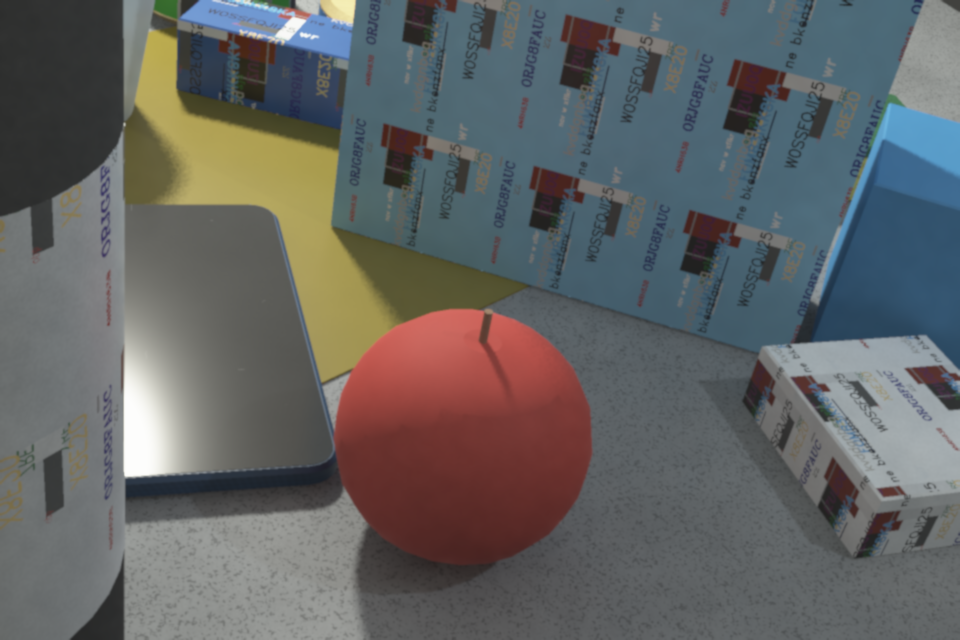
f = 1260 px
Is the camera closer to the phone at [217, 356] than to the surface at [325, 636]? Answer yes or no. no
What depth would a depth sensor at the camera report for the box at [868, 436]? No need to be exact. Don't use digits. forty-two centimetres
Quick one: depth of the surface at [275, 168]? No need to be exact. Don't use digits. fifty-five centimetres
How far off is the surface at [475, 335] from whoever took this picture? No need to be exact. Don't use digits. thirty-five centimetres
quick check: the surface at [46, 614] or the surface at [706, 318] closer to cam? the surface at [46, 614]
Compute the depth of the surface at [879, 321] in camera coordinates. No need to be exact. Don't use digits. forty-eight centimetres
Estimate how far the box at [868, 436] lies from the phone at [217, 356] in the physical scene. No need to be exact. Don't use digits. twenty-two centimetres
